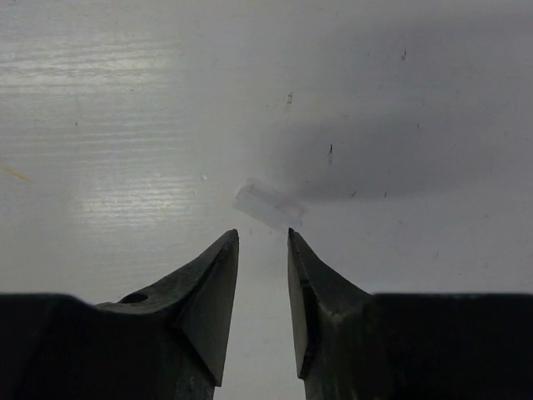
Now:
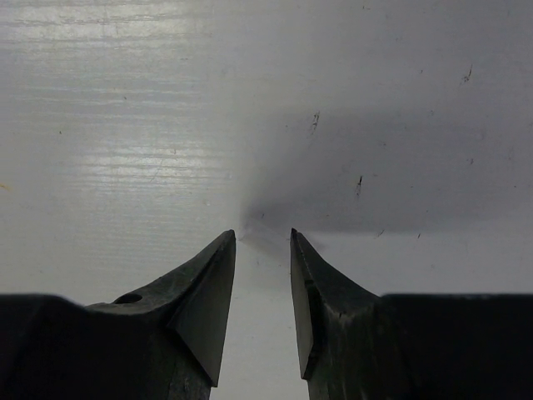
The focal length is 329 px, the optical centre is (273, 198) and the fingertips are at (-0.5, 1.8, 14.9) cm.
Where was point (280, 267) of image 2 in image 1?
[271, 234]
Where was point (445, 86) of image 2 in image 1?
[388, 64]
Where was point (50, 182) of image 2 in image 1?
[65, 171]
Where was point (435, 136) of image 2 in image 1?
[386, 106]
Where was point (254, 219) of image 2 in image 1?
[245, 189]
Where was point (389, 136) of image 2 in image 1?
[349, 108]
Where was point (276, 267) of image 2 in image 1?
[267, 235]
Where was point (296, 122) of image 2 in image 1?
[274, 102]
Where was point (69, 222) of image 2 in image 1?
[81, 208]
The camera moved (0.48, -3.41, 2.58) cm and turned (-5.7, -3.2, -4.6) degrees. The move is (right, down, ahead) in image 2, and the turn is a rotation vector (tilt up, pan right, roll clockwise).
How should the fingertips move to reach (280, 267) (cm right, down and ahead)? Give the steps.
Same point in image 1: (271, 234)
Lens distortion: small
With the camera's turn undone = (271, 234) rotated by (5.7, 3.2, 4.6) degrees = (288, 202)
Disparity in y = 202 − 267 = -65 px
Pixels from centre = 202 − 198 = 4 px
Depth = (focal length × move down − pixels from centre × move ahead) ÷ disparity = (329 × (-3.41) − 4 × 2.58) ÷ (-65) = (-1121.89 − 10.32) ÷ (-65) = -1132.21 ÷ (-65) = 17.4 cm
Right of the camera = (x − centre x) × depth ÷ focal length = (280 − 273) × 17.4 ÷ 329 = 0.4 cm
Down from the camera = (y − centre y) × depth ÷ focal length = (267 − 198) × 17.4 ÷ 329 = 3.6 cm
From the fingertips = (right, down, depth) − fingertips = (0.4, 3.6, 17.4) − (-0.5, 1.8, 14.9) = (0.9, 1.8, 2.5) cm
Between the fingers? no
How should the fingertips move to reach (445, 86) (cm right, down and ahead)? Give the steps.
Same point in image 1: (388, 64)
Lens distortion: small
With the camera's turn undone = (388, 64) rotated by (5.7, 3.2, 4.6) degrees = (428, 32)
Disparity in y = 32 − 86 = -54 px
Pixels from centre = 32 − 198 = -166 px
Depth = (focal length × move down − pixels from centre × move ahead) ÷ disparity = (329 × (-3.41) − (-166) × 2.58) ÷ (-54) = (-1121.89 − (-428.28)) ÷ (-54) = -693.61 ÷ (-54) = 12.8 cm
Right of the camera = (x − centre x) × depth ÷ focal length = (445 − 273) × 12.8 ÷ 329 = 6.7 cm
Down from the camera = (y − centre y) × depth ÷ focal length = (86 − 198) × 12.8 ÷ 329 = -4.4 cm
From the fingertips = (right, down, depth) − fingertips = (6.7, -4.4, 12.8) − (-0.5, 1.8, 14.9) = (7.2, -6.2, -2.1) cm
Between the fingers? no
